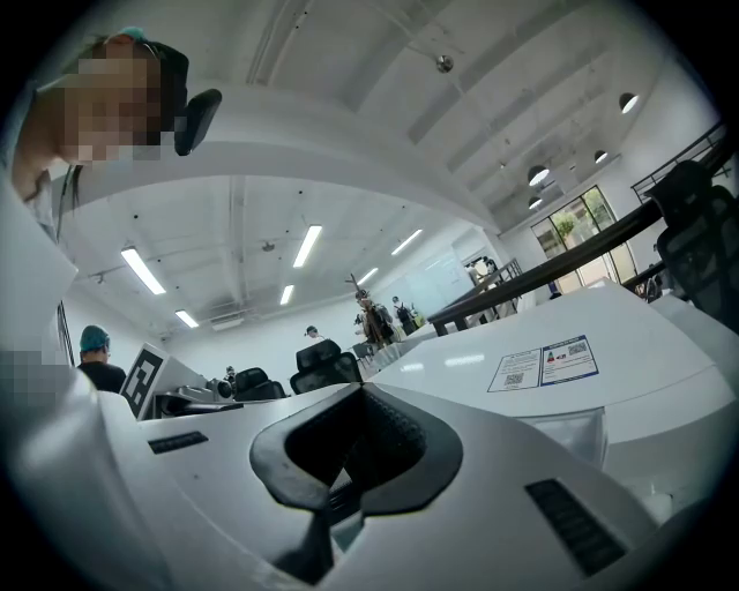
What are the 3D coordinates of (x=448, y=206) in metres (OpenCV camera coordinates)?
(1.144, -1.254, 2.169)

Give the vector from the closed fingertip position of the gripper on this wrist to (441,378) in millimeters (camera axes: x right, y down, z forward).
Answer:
(103, 54, 97)

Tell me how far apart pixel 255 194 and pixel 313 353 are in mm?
2516

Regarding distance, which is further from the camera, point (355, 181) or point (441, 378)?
point (355, 181)

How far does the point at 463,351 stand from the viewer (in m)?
0.256

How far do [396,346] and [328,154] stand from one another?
1590 millimetres

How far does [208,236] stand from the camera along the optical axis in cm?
215.3

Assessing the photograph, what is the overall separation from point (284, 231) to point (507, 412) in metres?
3.735

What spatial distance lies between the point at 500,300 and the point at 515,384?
73.7 cm

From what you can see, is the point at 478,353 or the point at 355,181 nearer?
the point at 478,353

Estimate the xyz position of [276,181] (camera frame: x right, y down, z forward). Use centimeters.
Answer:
(-134.4, -169.1, 216.4)

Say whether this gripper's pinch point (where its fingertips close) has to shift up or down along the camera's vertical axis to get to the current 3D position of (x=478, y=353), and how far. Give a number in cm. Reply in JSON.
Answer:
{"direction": "down", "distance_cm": 3.0}

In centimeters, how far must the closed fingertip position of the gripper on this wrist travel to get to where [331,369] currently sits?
123.0

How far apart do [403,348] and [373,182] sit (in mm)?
1477

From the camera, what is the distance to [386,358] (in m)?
1.493

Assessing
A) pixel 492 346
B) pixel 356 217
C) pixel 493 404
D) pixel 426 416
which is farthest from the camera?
pixel 356 217

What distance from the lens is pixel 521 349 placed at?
15.7cm

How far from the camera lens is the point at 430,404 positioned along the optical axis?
73mm

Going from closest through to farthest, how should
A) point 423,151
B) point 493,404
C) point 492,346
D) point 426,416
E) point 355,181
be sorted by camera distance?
point 426,416 < point 493,404 < point 492,346 < point 355,181 < point 423,151

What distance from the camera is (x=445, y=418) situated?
0.197 feet

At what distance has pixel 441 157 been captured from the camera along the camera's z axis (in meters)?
2.701

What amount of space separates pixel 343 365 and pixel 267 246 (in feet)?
7.145

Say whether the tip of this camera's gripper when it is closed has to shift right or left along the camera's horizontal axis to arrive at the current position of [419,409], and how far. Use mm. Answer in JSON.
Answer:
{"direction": "right", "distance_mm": 31}

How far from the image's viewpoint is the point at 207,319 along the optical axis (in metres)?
3.478

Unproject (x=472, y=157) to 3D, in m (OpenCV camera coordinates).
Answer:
(2.077, -2.709, 2.594)

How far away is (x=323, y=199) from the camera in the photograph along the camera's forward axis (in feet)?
9.478

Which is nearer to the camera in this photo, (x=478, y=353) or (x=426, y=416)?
(x=426, y=416)
